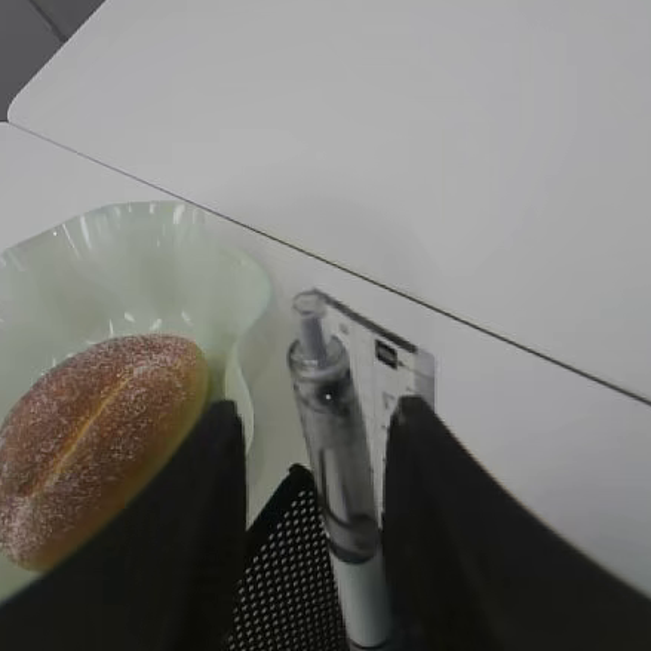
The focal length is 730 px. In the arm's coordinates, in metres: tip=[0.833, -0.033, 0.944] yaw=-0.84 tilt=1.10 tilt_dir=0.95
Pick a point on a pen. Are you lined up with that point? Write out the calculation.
Pen: pixel (337, 466)
Where the gripper would land if it went straight down: (310, 419)
Gap right in the picture: about 0.005 m
Gap up in the picture: about -0.009 m
Picture right, in the arm's axes = (cos(yaw), sin(yaw)) = (cos(-0.84), sin(-0.84)) = (0.667, -0.745)
Picture up, in the arm's axes = (-sin(yaw), cos(yaw)) = (0.745, 0.667)
Move = gap right * picture right + gap up * picture up = 0.005 * (0.667, -0.745) + (-0.009) * (0.745, 0.667) = (-0.003, -0.010) m
New position = tip + move = (0.833, -0.033) + (-0.003, -0.010) = (0.830, -0.043) m
Distance to move = sqrt((-0.003)^2 + (-0.010)^2) = 0.010 m
Lined up (within 0.02 m)? 0.010 < 0.02, so yes
